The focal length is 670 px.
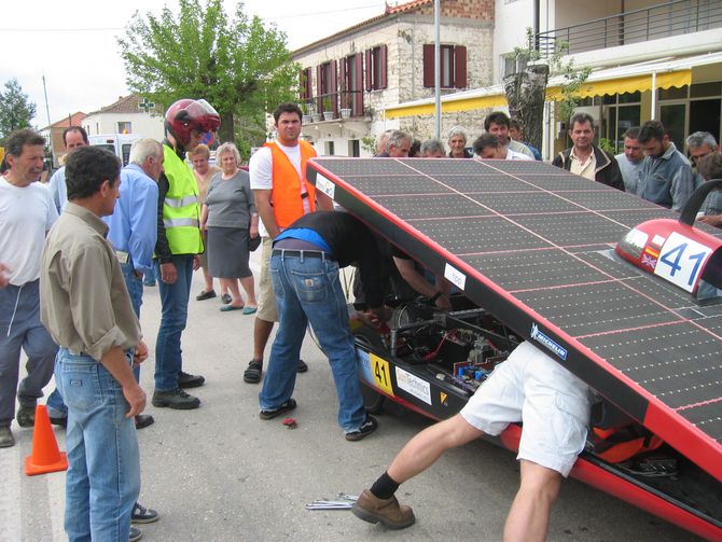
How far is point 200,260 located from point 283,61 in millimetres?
23953

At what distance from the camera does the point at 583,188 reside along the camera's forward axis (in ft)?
16.1

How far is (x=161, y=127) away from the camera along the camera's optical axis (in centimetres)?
6962

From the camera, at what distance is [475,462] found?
163 inches

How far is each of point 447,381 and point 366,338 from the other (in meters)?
0.93

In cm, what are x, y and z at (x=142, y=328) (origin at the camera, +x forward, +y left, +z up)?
(763, 247, -65)

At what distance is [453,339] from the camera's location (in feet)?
14.7

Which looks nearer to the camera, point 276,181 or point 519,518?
point 519,518

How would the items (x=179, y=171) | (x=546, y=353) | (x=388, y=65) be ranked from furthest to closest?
(x=388, y=65)
(x=179, y=171)
(x=546, y=353)

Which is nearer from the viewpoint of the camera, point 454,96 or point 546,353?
point 546,353

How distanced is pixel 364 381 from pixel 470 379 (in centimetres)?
92

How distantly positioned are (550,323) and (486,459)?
1674mm

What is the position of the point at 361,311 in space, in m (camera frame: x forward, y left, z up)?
(5.00, 0.00, -0.30)

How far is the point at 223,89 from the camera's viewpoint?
97.0 ft

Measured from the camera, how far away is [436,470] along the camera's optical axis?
4.04 metres

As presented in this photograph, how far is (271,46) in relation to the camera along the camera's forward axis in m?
30.5

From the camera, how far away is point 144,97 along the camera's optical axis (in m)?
30.2

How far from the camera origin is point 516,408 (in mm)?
3010

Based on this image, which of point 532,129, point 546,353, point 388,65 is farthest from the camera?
point 388,65

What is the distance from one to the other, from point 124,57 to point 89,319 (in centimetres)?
3028

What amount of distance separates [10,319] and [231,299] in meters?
4.18

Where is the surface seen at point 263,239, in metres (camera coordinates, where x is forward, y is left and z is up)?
(5.88, 0.85, 0.27)

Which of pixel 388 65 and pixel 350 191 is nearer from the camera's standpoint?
pixel 350 191
